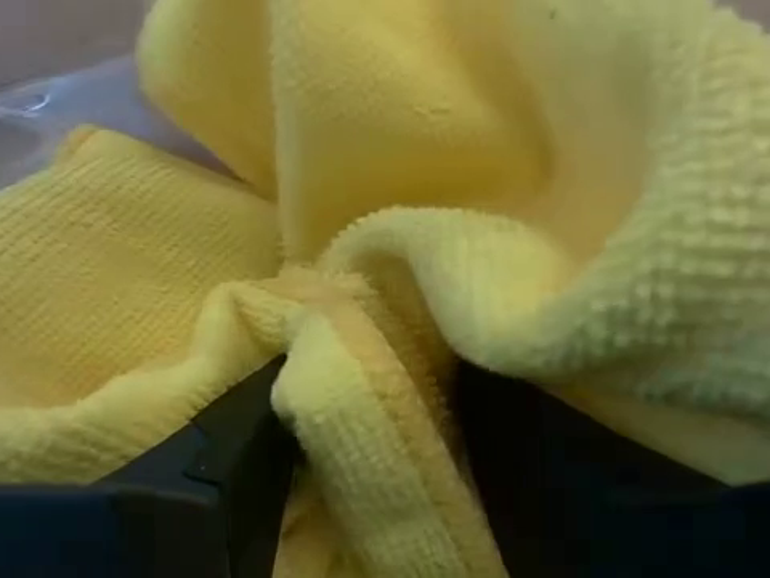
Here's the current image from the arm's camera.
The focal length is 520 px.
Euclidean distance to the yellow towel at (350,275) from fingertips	0.027 metres
